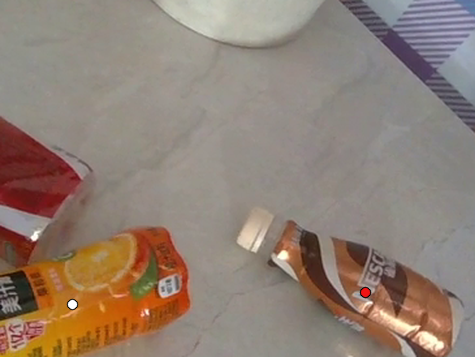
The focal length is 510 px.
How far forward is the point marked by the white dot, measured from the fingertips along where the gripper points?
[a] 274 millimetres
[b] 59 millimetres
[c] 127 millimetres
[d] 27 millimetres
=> [c] 127 millimetres
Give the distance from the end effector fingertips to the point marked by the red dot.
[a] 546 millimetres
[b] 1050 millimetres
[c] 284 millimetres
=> [c] 284 millimetres
